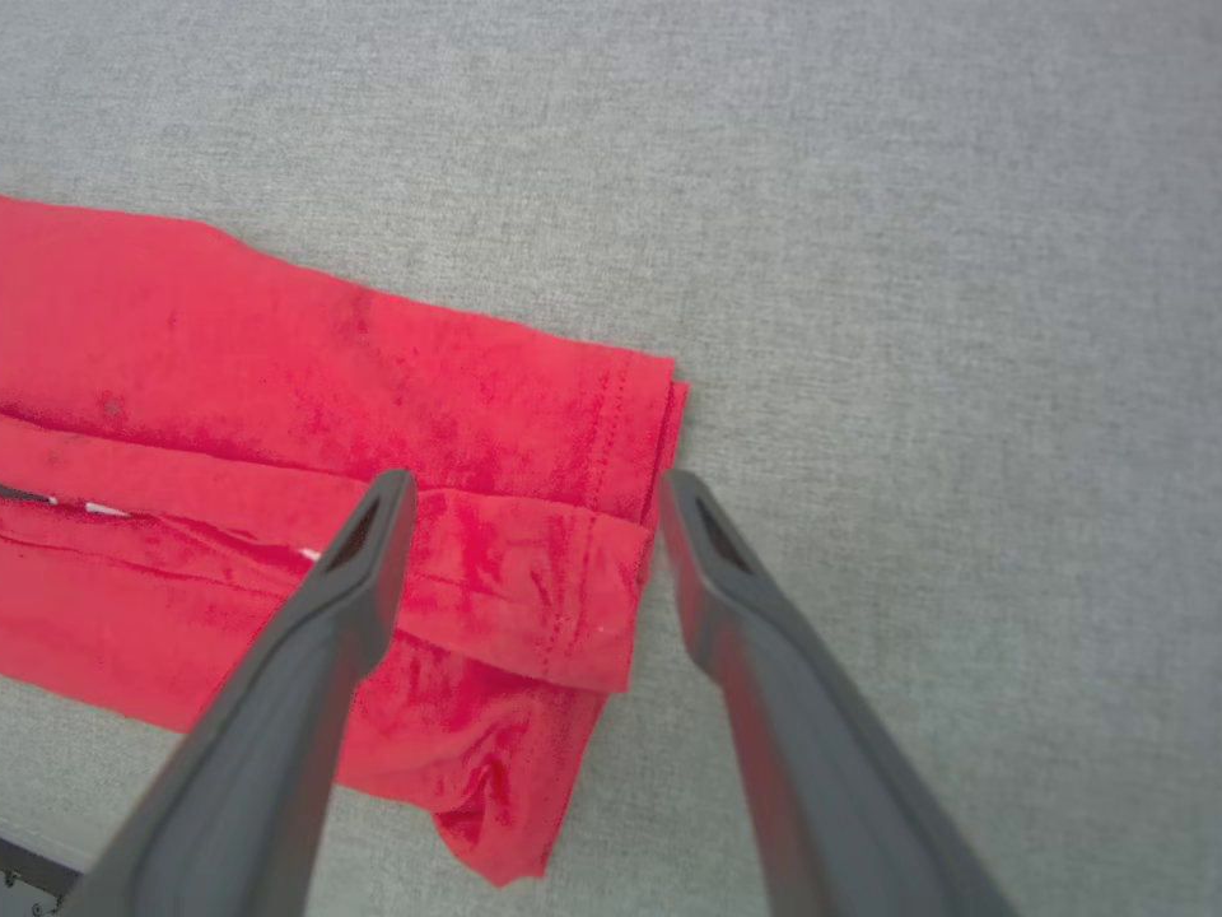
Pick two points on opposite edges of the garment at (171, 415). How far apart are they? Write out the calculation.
Physical size ≈ 14.6 cm
Edge pixels: (89, 701), (224, 235)
Size in pixels = sqrt((224 - 89)^2 + (701 - 235)^2) = 485 px
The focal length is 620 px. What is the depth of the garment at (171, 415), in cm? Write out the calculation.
Distance = focal length * physical size / size in pixels = 620 * 14.6 / 485 = 18.7 cm
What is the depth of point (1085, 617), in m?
0.145
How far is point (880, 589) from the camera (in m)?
0.153
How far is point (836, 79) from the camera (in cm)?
18.6
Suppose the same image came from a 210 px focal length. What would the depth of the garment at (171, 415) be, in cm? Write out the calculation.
Distance = focal length * physical size / size in pixels = 210 * 14.6 / 485 = 6.3 cm
